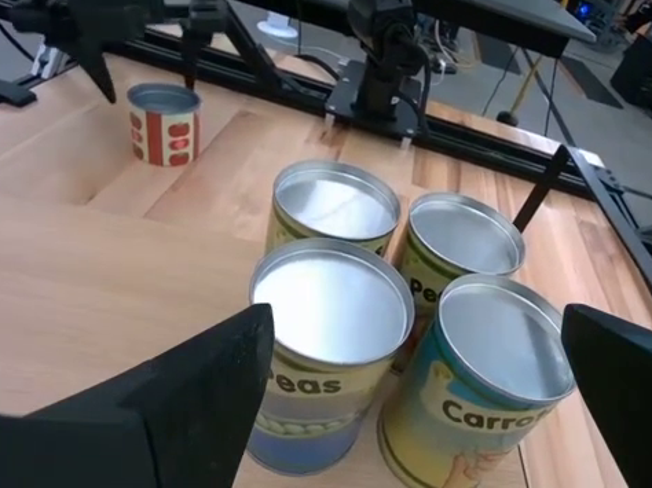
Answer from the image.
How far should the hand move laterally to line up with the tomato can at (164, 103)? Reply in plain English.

Lining my fingers up with the tomato can at (164, 103) takes a sideways move of 0.223 metres to the left.

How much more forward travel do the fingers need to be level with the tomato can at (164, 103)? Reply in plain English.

The axial distance from the jaws to the tomato can at (164, 103) is 0.352 metres.

